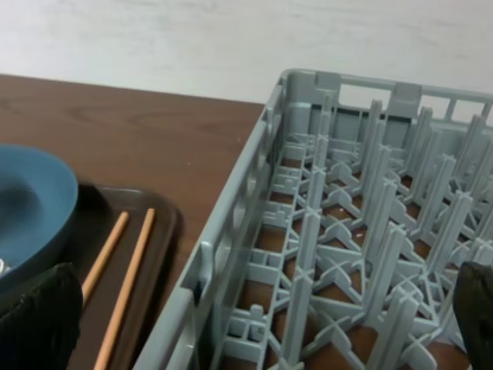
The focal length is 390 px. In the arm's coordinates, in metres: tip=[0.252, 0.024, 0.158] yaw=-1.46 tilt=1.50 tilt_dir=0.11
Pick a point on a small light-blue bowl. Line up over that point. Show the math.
Small light-blue bowl: at (21, 180)
Spot straight below the gripper: below the image
Offset right in the image ~ -0.224 m
Offset up in the image ~ 0.239 m
Image right, in the arm's axes = (cos(yaw), sin(yaw)) = (cos(-1.46), sin(-1.46)) = (0.111, -0.994)
Image up, in the arm's axes = (-sin(yaw), cos(yaw)) = (0.994, 0.111)
Move = offset right * image right + offset up * image up = -0.224 * (0.111, -0.994) + 0.239 * (0.994, 0.111) = (0.213, 0.249) m
Target = tip + move = (0.252, 0.024) + (0.213, 0.249) = (0.465, 0.273) m
Distance to move = sqrt(0.213**2 + 0.249**2) = 0.328 m
Lined up to begin with (within 0.02 m)? 0.328 >= 0.02, so no
